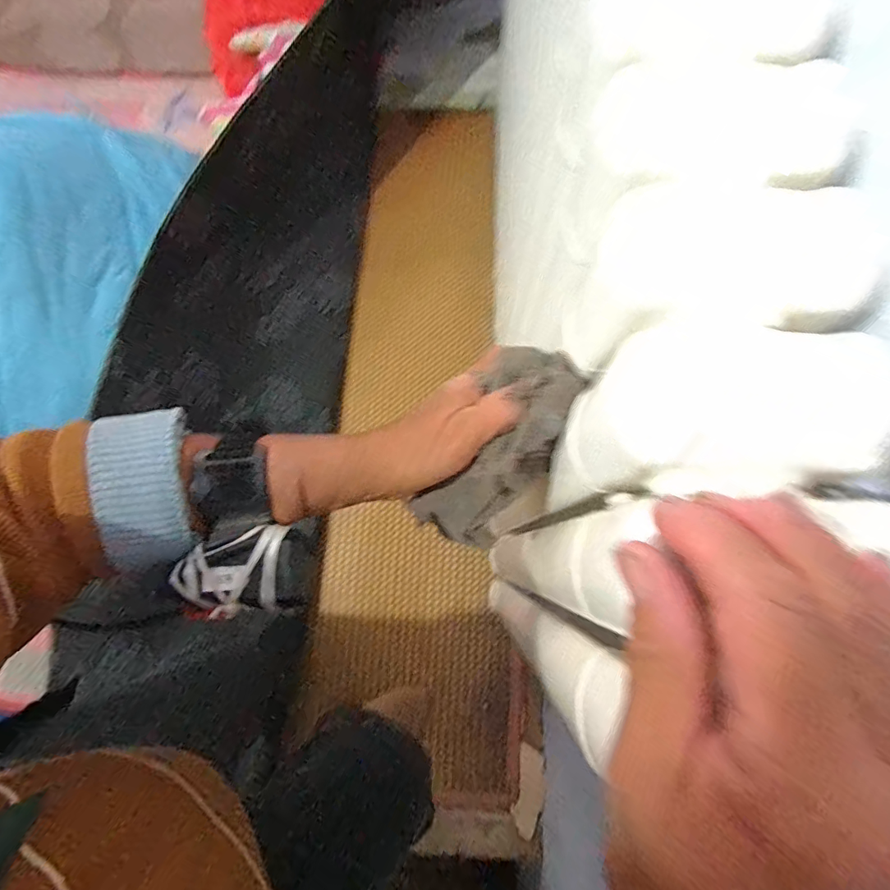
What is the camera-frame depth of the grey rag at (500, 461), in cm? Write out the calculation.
Edge pixels: (556, 352), (447, 539)
True span across the view ~ 12.0 cm
Span in the image = sqrt((556 - 447)**2 + (539 - 352)**2) = 216 px
Focal length ~ 470 px
Depth = focal length * true span / span in the image = 470 * 12.0 / 216 = 26.1 cm
